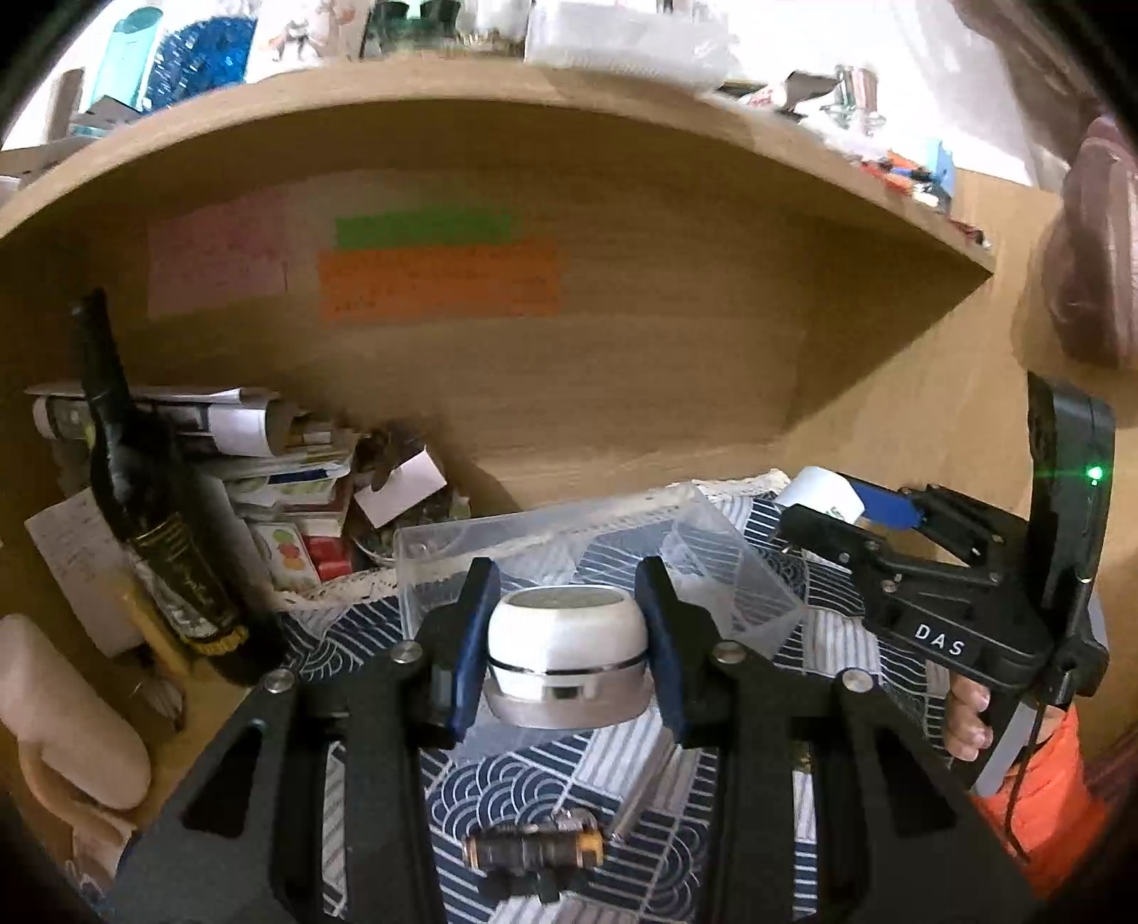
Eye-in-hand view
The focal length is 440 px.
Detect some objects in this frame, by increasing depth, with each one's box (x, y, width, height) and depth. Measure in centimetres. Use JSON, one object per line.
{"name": "green sticky note", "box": [336, 206, 177, 44], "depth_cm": 29.7}
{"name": "orange sticky note", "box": [318, 241, 242, 81], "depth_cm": 34.3}
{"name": "clear plastic box", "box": [395, 484, 409, 173], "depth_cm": 36.1}

